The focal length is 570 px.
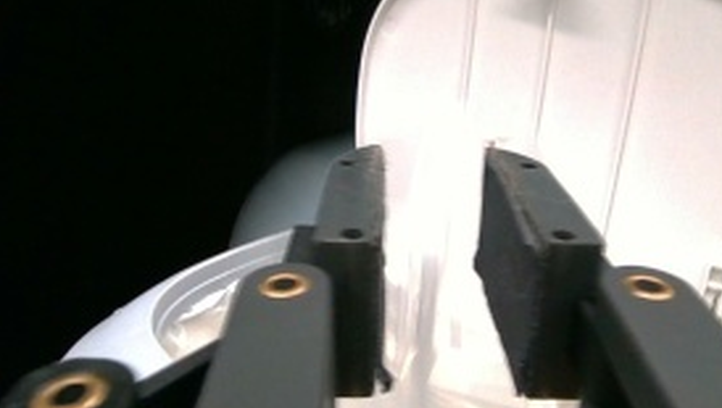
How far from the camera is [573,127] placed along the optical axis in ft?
0.69

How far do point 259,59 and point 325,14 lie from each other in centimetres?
20.8

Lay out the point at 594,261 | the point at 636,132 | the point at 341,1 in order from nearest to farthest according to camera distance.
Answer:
1. the point at 594,261
2. the point at 636,132
3. the point at 341,1

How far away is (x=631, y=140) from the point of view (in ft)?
0.65

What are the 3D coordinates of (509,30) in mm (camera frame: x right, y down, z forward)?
(58, -68, 217)

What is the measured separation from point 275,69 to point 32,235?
0.57 meters

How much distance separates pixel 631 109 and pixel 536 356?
0.14 m

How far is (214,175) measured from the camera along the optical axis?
1211 mm

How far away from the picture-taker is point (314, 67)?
52.83 inches

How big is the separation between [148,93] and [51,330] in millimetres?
454

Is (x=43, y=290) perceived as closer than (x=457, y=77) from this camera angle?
No

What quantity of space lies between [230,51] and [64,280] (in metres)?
0.53

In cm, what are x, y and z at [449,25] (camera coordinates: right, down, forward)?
(3.7, -7.4, 23.2)

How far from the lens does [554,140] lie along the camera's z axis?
21.5 centimetres

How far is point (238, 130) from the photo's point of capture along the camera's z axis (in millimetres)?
1228

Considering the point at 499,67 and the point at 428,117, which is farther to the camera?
the point at 428,117

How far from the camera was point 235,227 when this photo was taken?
4.261ft

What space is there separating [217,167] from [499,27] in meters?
1.05

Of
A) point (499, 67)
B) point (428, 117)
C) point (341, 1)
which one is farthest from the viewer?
point (341, 1)

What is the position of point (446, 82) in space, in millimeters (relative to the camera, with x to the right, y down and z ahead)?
(36, -51, 238)

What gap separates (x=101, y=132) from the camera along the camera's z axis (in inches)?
39.67

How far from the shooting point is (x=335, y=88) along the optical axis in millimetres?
1397

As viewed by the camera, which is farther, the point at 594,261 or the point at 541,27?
the point at 541,27
